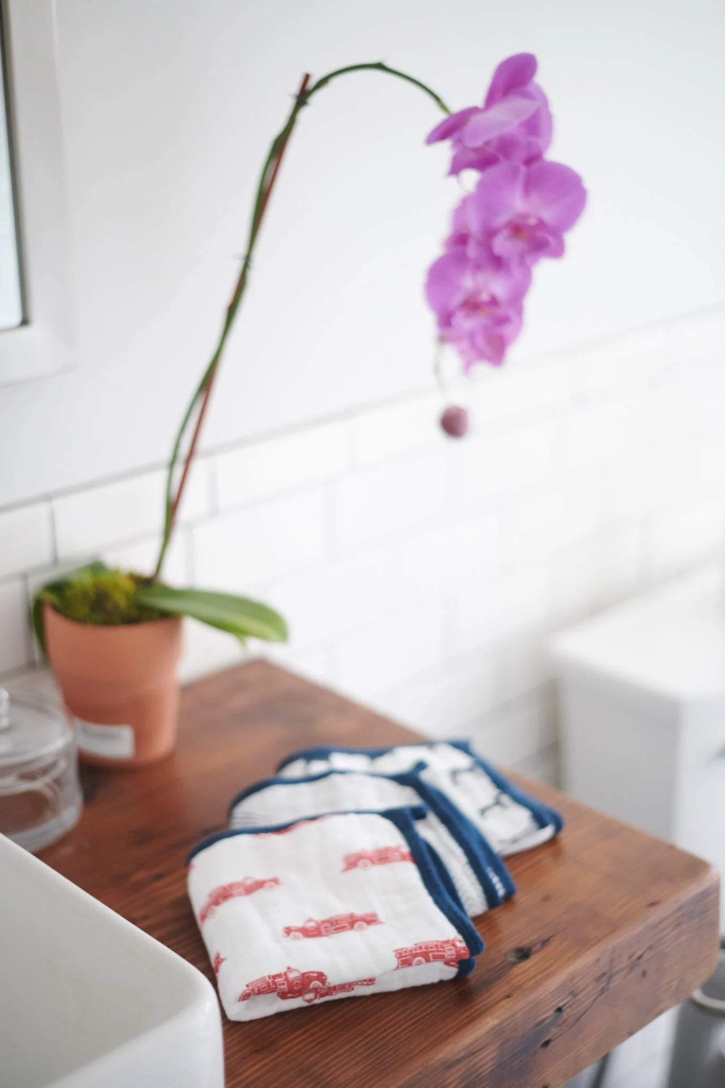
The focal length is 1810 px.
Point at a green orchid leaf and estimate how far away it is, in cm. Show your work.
Pixel: (218, 612)
Opposite edges: (136, 591), (286, 629)
Span in the image = √((286 - 136)² + (629 - 591)²) = 155 px
True span ≈ 11.8 cm
Distance = focal length × true span / span in the image = 1810 × 11.8 / 155 = 137.8 cm
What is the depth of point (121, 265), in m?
1.425
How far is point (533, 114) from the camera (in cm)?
120.8
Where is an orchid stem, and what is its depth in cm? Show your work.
Pixel: (240, 287)
Opposite edges: (153, 579), (349, 65)
Span in the image = √((349 - 153)² + (579 - 65)²) = 550 px
True span ≈ 40.0 cm
Distance = focal length × true span / span in the image = 1810 × 40.0 / 550 = 131.6 cm
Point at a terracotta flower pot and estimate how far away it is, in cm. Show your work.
Pixel: (119, 687)
Opposite edges: (49, 605), (150, 762)
Span in the image = √((150 - 49)² + (762 - 605)²) = 187 px
True span ≈ 14.3 cm
Distance = focal length × true span / span in the image = 1810 × 14.3 / 187 = 138.4 cm
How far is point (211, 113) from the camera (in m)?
1.452
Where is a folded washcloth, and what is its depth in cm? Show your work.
Pixel: (327, 911)
Opposite edges: (195, 913), (462, 909)
Span in the image = √((462 - 195)² + (913 - 909)²) = 267 px
True span ≈ 17.4 cm
Distance = focal length × true span / span in the image = 1810 × 17.4 / 267 = 118.0 cm
